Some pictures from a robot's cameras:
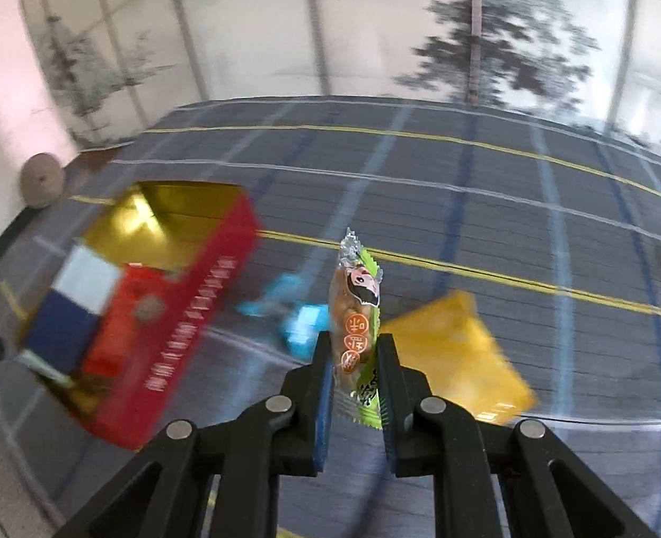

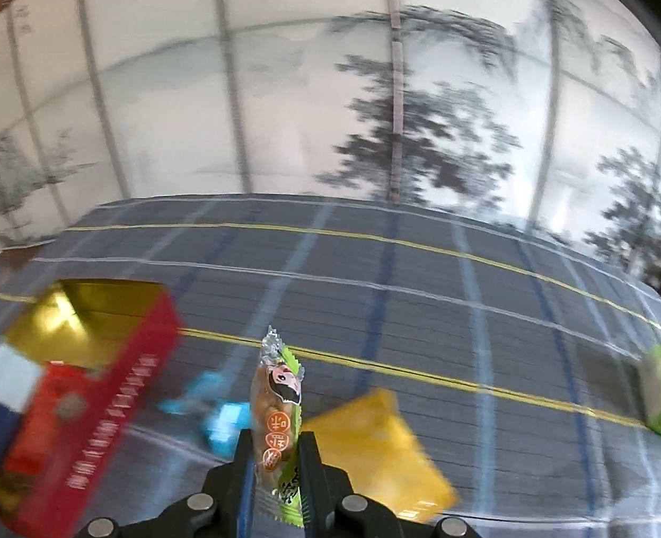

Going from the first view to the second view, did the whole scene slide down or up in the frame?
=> down
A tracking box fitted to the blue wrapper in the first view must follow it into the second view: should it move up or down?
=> down
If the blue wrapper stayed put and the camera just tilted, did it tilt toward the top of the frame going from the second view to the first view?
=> no
